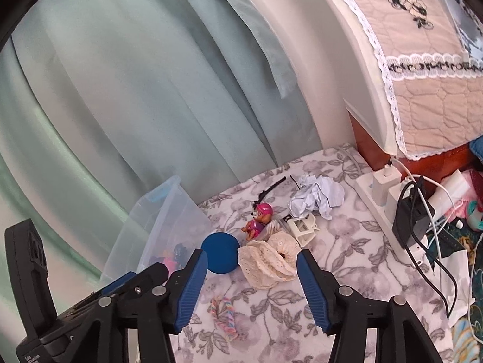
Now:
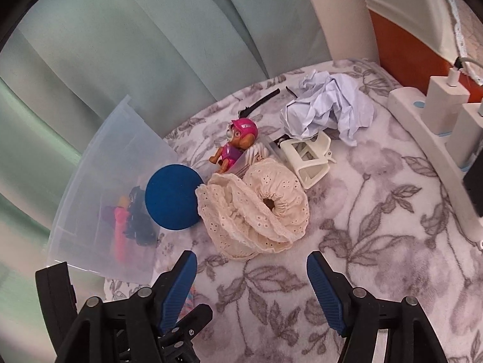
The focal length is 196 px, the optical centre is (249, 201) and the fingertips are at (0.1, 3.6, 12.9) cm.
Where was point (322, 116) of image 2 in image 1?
[310, 206]
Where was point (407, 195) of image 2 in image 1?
[360, 244]
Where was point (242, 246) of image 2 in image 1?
[267, 278]
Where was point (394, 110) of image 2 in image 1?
[358, 191]
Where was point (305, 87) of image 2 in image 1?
[301, 186]
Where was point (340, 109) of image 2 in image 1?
[320, 201]
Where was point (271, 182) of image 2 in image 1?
[283, 244]
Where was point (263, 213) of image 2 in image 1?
[280, 260]
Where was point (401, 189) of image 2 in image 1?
[357, 241]
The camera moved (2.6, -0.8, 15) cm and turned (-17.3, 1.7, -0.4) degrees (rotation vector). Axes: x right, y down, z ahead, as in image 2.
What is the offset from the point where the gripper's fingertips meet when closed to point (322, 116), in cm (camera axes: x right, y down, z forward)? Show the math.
Match in image 1: (310, 206)
Lens distortion: too large to triangulate
Depth ≈ 15.9 cm
Right of the camera ≈ 6.7 cm
Down from the camera ≈ -7.8 cm
From the fingertips = (right, down, depth) - fingertips = (6.7, -7.8, 15.9) - (0.1, 3.6, 12.9) = (6.6, -11.4, 3.0) cm
Would the fingertips close on that exact spot? no
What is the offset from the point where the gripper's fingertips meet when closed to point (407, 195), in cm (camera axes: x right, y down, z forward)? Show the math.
Match in image 1: (360, 244)
Lens distortion: too large to triangulate
Depth ≈ 13.6 cm
Right of the camera ≈ 14.5 cm
Down from the camera ≈ -0.5 cm
From the fingertips = (right, down, depth) - fingertips = (14.5, -0.5, 13.6) - (0.1, 3.6, 12.9) = (14.4, -4.1, 0.7) cm
Would the fingertips close on that exact spot? no
